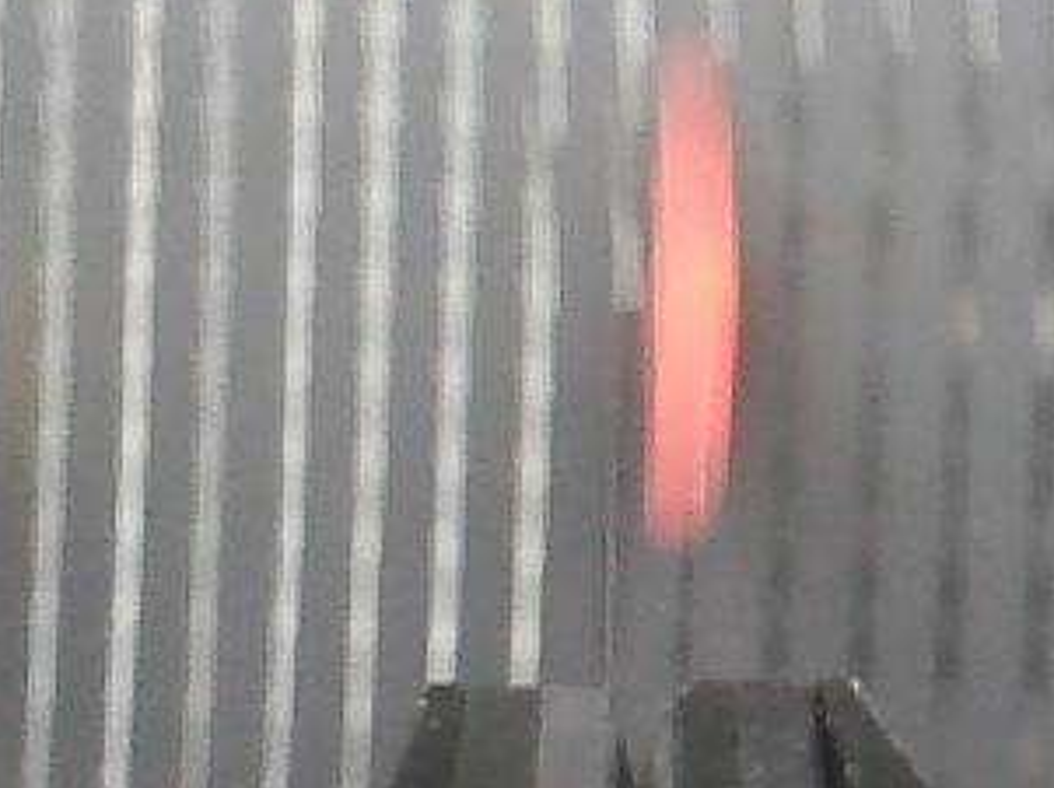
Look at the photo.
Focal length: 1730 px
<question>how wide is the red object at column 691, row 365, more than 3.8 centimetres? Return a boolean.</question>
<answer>false</answer>
